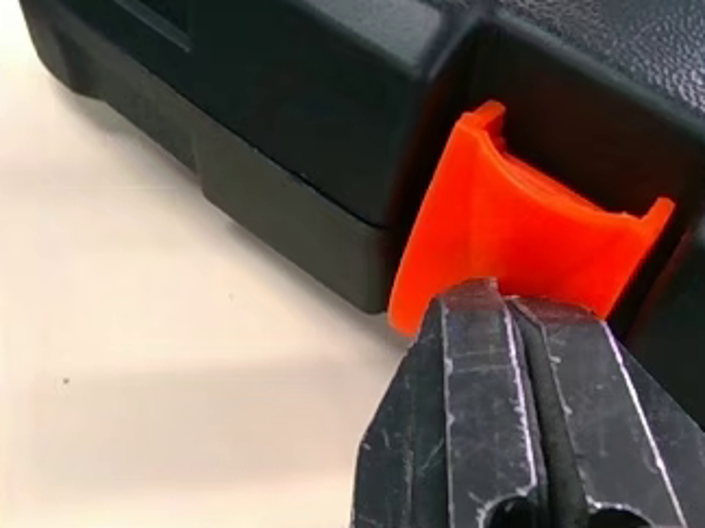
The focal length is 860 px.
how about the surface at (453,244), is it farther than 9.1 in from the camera no
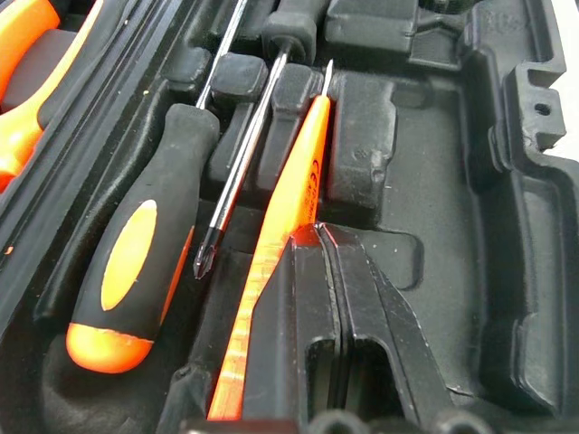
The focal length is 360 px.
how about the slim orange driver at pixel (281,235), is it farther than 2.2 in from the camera yes
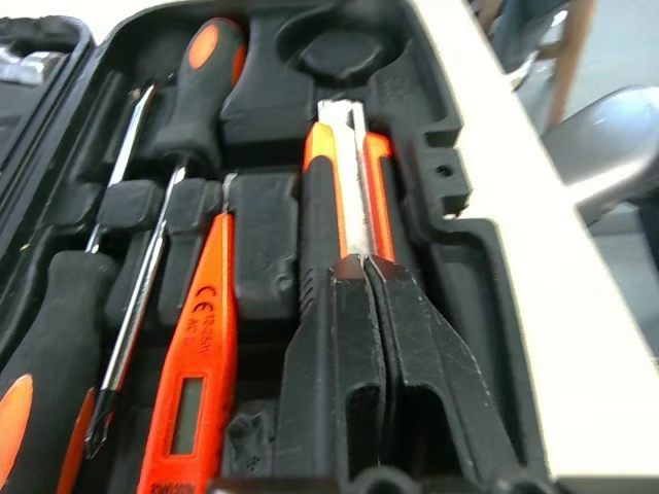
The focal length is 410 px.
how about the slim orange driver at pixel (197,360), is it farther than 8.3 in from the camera no
